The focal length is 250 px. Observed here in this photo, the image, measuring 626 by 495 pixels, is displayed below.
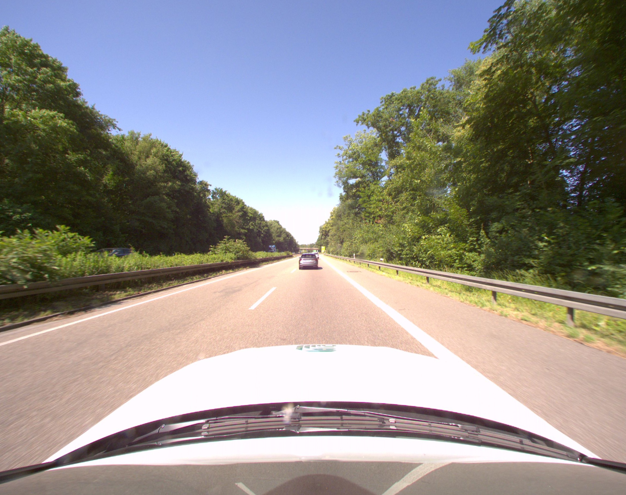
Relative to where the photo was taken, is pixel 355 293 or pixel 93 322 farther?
pixel 355 293

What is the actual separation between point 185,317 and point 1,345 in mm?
2823

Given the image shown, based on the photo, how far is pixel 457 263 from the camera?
12.2 metres

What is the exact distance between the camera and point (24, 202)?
953 inches

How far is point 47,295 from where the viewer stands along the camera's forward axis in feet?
21.7

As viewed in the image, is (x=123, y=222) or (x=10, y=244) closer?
(x=10, y=244)

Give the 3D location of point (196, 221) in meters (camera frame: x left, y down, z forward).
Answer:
(24.86, -5.53, 52.93)

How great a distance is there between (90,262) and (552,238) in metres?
15.6

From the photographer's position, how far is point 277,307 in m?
6.86

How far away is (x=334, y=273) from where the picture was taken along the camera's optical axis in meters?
18.2

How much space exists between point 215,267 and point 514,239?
16.6 m

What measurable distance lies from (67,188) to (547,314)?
32933 mm

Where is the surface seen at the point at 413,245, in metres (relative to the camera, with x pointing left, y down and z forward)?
(-5.96, -0.08, 14.74)

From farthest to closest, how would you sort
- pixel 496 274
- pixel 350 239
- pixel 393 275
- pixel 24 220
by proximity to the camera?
1. pixel 350 239
2. pixel 24 220
3. pixel 393 275
4. pixel 496 274

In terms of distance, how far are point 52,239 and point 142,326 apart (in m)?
6.20

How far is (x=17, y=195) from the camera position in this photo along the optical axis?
21.1 meters

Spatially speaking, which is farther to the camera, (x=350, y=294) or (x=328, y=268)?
(x=328, y=268)

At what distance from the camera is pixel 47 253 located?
639cm

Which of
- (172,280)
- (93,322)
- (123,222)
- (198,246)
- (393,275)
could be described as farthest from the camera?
(198,246)

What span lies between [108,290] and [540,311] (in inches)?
511

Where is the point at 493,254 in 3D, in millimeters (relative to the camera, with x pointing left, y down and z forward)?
(-6748, 275, 9263)

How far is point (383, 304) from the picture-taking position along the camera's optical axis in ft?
23.4

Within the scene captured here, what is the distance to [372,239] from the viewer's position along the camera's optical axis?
1291 inches
